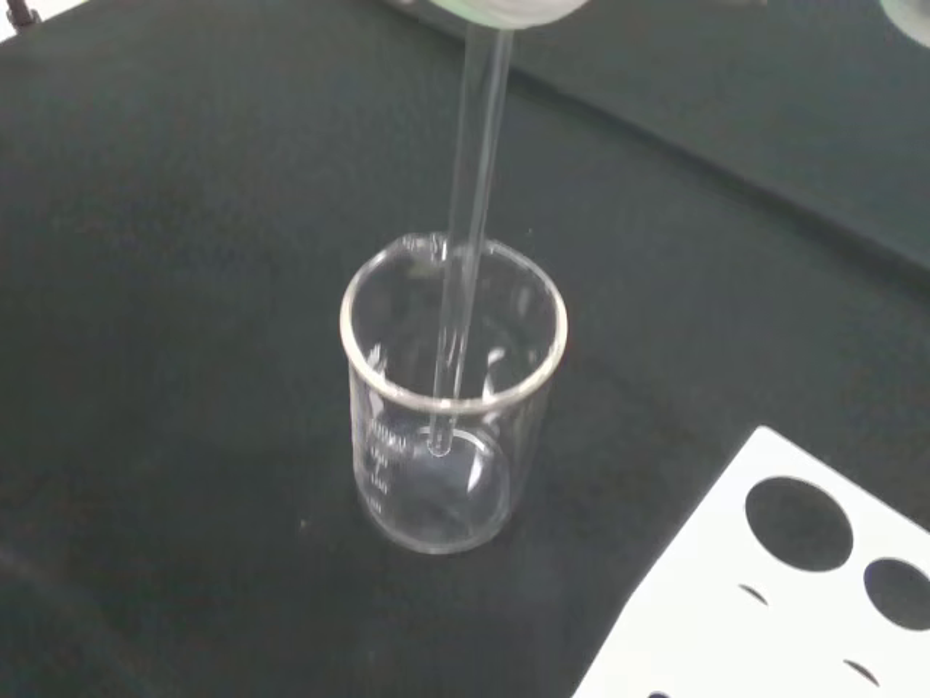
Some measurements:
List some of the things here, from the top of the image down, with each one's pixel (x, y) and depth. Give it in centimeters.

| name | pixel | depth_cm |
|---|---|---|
| clear glass beaker | [436, 476] | 28.9 |
| white rack with holes | [788, 578] | 23.6 |

